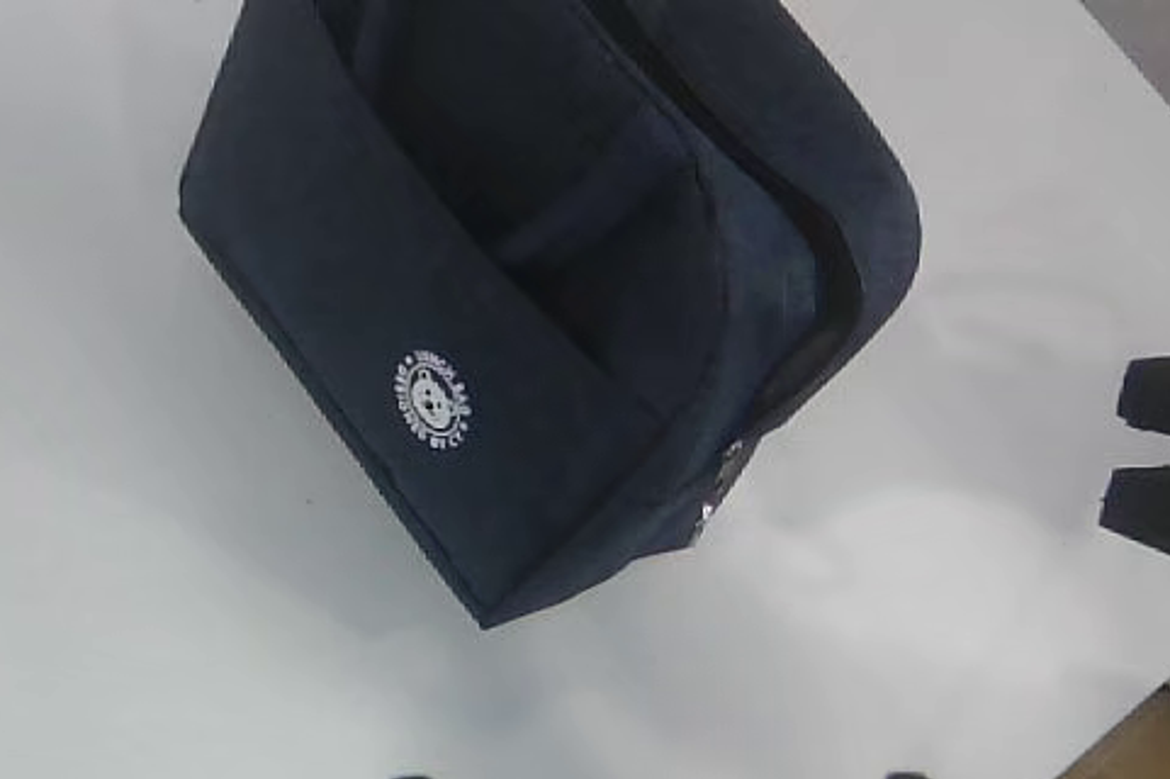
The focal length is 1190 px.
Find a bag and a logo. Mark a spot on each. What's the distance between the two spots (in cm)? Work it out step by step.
Bag: pixel (543, 271), depth ≈ 39.4 cm
Logo: pixel (431, 405), depth ≈ 44.2 cm
Offset in the image plane ≈ 5.9 cm
Depth offset = 44.2 - 39.4 = 4.8 cm
Total distance = √(offset in the image plane² + depth offset²) = √(5.9² + 4.8²) = 7.6 cm
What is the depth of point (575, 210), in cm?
37.8
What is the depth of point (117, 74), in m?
0.533
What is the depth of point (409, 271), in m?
0.419
